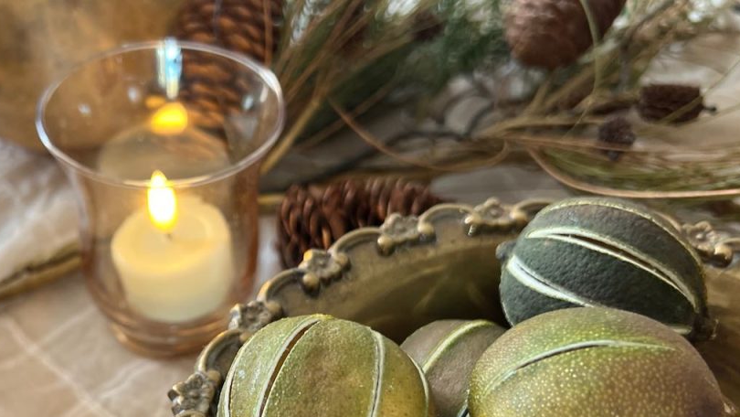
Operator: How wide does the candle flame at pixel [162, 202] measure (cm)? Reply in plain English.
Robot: Measured across, the candle flame at pixel [162, 202] comes to 0.8 cm.
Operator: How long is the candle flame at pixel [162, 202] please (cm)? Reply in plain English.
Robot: At its longest, the candle flame at pixel [162, 202] measures roughly 1.6 cm.
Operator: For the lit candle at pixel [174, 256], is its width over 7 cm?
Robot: No
